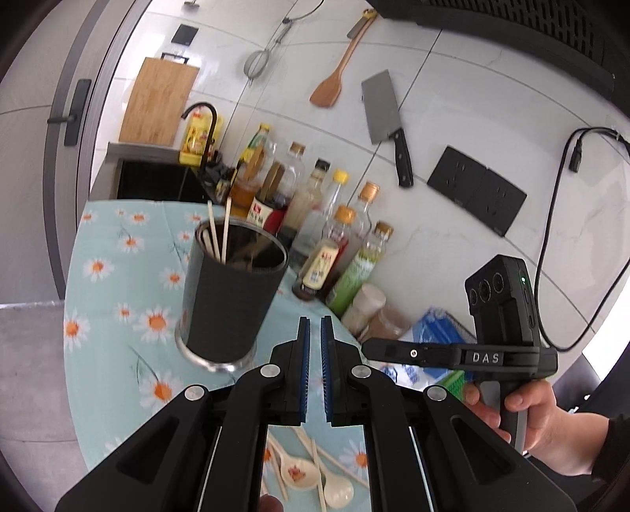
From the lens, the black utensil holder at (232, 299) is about 223 mm away.
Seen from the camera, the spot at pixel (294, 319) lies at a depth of 431 mm.
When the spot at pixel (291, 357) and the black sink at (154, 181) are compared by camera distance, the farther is the black sink at (154, 181).
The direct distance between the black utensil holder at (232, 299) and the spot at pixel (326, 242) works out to 250 mm.
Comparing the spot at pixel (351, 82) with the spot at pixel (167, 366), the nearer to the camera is the spot at pixel (167, 366).
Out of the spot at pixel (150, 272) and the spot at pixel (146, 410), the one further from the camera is the spot at pixel (150, 272).
